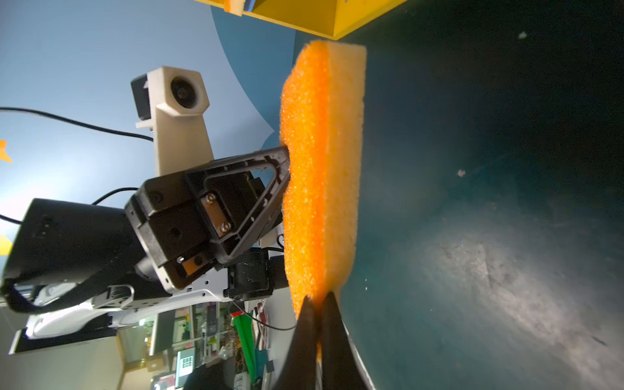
Depth-wise, the point at column 448, row 358 or the point at column 356, row 297: which comes first?
the point at column 448, row 358
Depth-wise, the point at column 310, row 139 or the point at column 114, row 153: which comes first?
the point at column 310, row 139
Depth-wise, the point at column 387, row 334 or the point at column 233, row 87: which comes first?
the point at column 387, row 334
